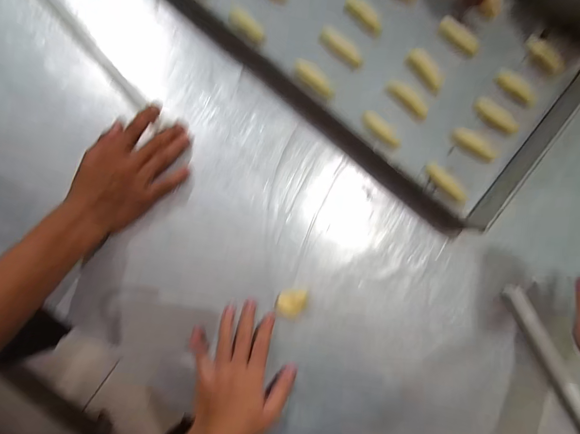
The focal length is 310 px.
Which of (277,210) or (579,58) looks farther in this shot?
(579,58)

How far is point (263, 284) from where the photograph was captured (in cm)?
41.5

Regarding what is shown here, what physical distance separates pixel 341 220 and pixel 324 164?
0.083m

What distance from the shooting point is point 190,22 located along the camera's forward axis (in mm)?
442

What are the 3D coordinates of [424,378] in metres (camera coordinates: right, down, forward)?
(0.185, 0.222, 0.425)

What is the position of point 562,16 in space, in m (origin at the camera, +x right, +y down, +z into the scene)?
(0.425, -0.313, 0.480)

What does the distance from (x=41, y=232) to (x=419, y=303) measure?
0.471m

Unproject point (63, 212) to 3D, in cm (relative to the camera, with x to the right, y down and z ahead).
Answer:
(-25.3, -0.5, 34.4)

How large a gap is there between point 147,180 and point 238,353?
245 mm

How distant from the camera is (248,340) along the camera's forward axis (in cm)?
38.9

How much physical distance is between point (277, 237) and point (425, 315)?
0.775 feet

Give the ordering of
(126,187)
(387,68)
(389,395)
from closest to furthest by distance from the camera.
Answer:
(126,187) < (389,395) < (387,68)

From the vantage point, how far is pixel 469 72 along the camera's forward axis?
1.532ft

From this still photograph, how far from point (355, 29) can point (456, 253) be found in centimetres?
35.7

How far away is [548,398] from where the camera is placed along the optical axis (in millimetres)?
432

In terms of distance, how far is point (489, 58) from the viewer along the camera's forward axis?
470 millimetres

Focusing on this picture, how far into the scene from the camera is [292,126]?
43.6 centimetres

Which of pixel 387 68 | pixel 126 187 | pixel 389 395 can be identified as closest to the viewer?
pixel 126 187

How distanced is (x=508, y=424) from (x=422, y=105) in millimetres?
464

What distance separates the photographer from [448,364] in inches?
17.00

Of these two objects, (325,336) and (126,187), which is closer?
(126,187)

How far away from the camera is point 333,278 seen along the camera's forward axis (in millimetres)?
429
